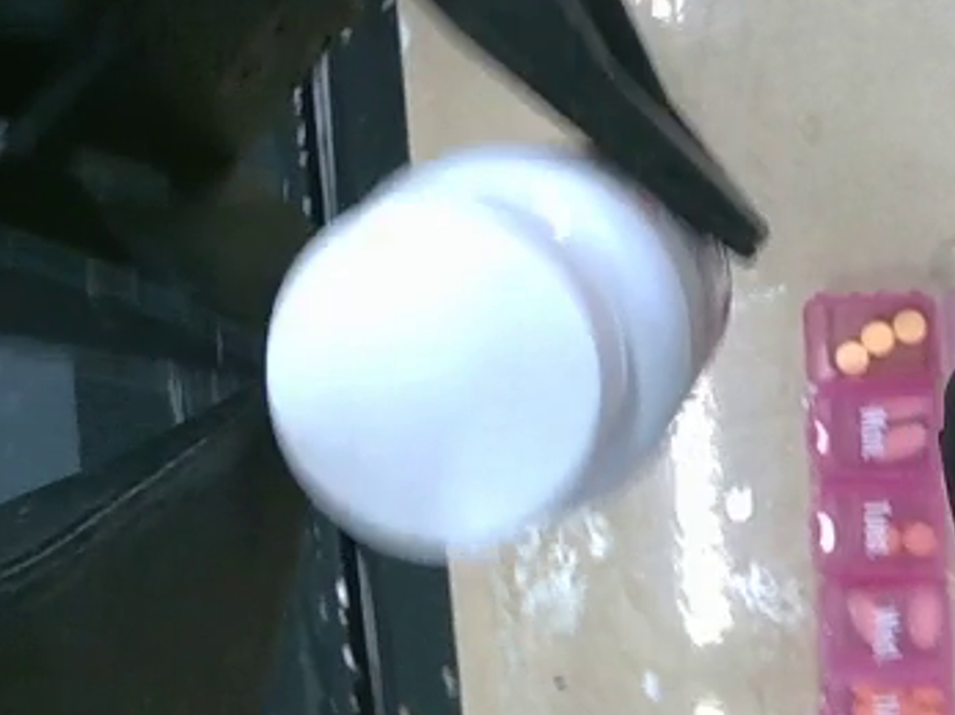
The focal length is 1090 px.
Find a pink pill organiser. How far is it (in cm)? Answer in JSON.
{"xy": [879, 350], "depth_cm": 32.3}
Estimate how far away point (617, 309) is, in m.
0.126
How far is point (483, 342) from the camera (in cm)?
11.5
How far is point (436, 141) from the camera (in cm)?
38.6
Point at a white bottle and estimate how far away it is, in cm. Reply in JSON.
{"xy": [494, 336], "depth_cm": 11.5}
